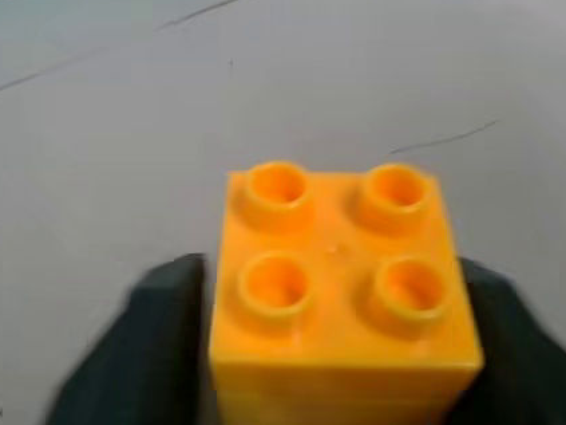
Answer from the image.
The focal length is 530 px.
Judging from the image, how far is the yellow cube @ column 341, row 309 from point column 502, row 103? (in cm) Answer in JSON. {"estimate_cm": 11}
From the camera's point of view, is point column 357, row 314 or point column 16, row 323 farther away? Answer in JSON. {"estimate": "point column 16, row 323"}
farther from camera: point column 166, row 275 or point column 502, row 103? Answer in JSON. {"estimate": "point column 502, row 103"}
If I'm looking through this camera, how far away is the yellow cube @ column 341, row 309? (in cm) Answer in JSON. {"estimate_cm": 7}
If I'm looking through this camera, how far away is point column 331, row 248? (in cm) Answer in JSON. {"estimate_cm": 7}
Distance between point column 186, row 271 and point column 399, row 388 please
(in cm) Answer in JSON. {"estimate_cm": 4}
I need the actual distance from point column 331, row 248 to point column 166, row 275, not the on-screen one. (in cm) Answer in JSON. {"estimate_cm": 3}
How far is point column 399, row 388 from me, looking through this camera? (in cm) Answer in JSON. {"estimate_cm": 7}
